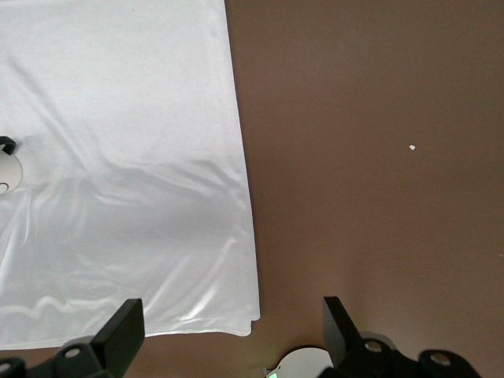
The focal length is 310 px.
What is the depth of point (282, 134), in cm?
54.4
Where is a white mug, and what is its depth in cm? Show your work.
Position in the image: (11, 172)
Edge pixels: (11, 139), (11, 190)
Span in pixels = 190 - 139 = 51 px
Physical span ≈ 9.5 cm
Depth = focal length × physical span / span in pixels = 310 × 9.5 / 51 = 57.7 cm
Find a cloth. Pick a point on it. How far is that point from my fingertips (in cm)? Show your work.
Where the fingertips would meet: pixel (233, 301), depth ≈ 16.4 cm
Cloth: pixel (128, 206), depth ≈ 58.2 cm
Ahead = object depth - fingertip depth = 58.2 - 16.4 = 41.8 cm
Right of the fingertips ≈ -22.9 cm
Down from the fingertips ≈ -2.8 cm
Total distance = √(ahead² + right² + down²) = √(41.8² + (-22.9)² + (-2.8)²) = 47.7 cm
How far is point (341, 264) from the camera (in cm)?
61.1
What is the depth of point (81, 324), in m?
0.654
